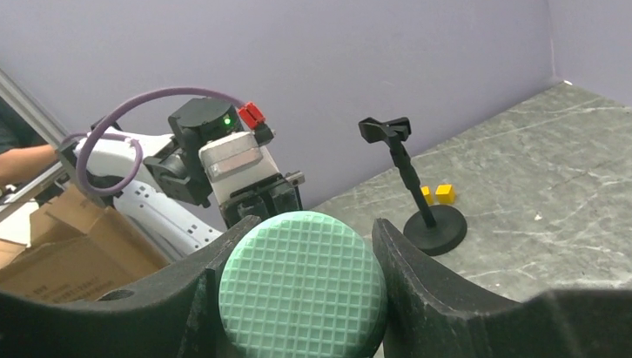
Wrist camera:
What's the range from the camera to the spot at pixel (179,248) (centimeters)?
approx. 62.0 centimeters
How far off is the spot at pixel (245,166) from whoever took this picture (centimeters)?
approx. 30.3 centimeters
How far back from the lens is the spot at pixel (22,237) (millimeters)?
approx. 1104 millimeters
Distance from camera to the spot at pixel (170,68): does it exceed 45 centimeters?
yes
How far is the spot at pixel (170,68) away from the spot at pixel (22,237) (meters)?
approx. 0.756 meters
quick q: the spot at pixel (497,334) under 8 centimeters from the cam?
yes
